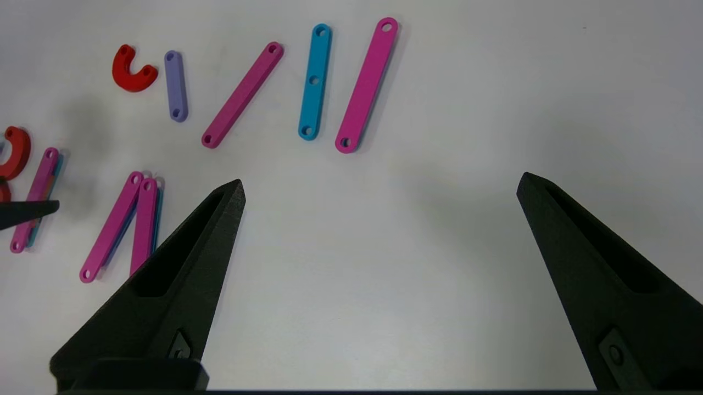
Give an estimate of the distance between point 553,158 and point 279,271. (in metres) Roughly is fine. 0.25 metres
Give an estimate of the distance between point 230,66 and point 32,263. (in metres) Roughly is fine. 0.33 metres
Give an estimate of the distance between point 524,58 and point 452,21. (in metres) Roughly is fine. 0.07 metres
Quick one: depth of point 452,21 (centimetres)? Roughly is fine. 32 centimetres
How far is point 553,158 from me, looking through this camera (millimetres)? 276 millimetres
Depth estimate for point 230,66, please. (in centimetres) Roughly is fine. 38 centimetres
